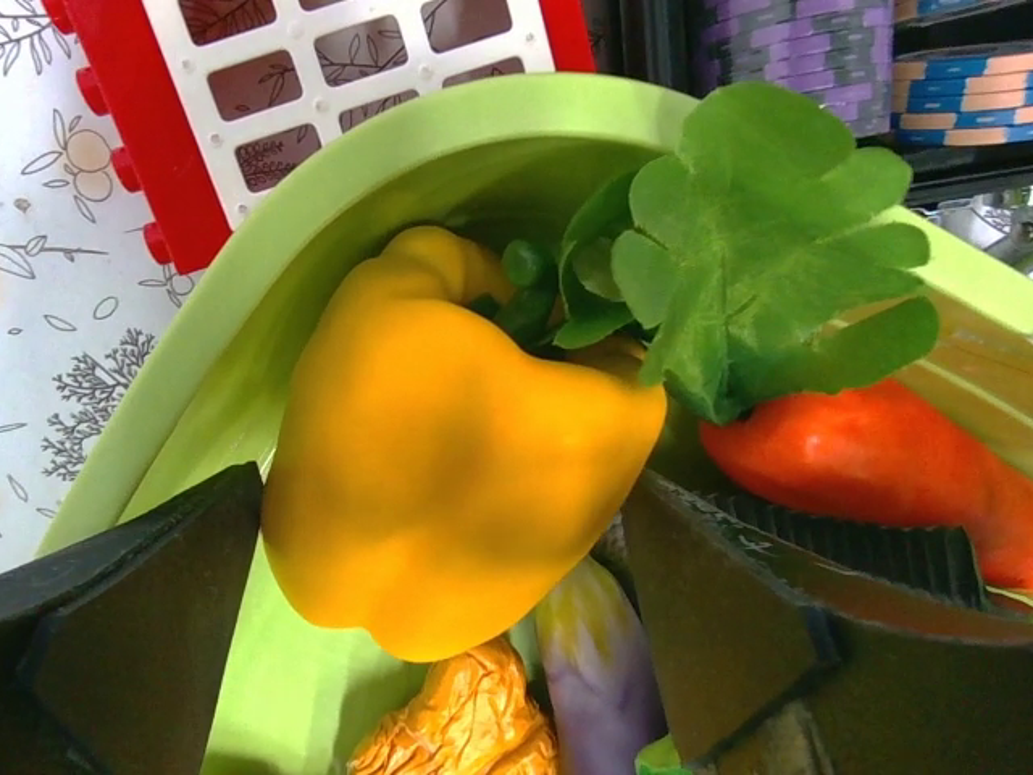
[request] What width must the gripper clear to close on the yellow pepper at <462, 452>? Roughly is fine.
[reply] 61 mm
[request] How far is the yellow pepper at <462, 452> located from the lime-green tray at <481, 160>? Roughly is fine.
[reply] 45 mm
